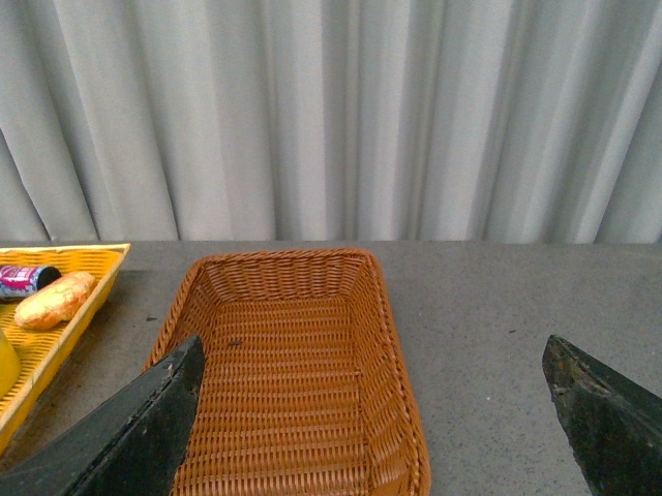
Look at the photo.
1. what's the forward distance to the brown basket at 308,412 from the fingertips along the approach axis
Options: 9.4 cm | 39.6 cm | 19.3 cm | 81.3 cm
19.3 cm
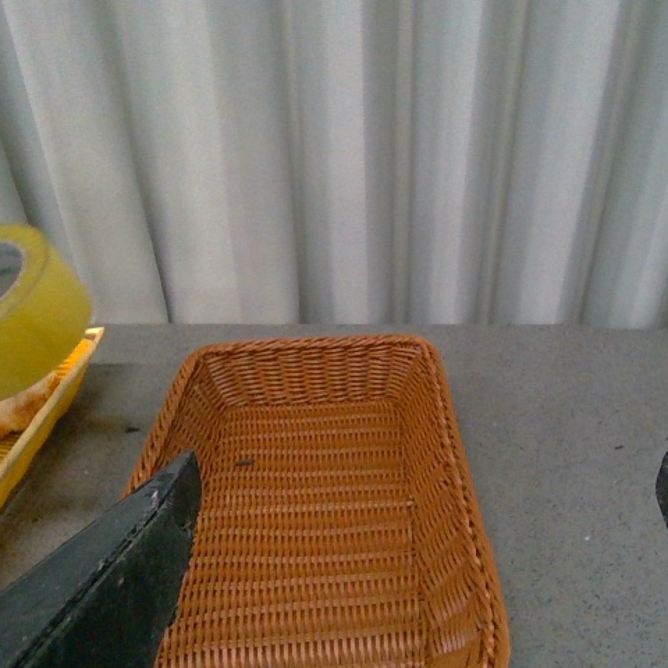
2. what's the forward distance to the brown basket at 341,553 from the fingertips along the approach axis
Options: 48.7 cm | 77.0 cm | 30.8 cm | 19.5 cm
19.5 cm
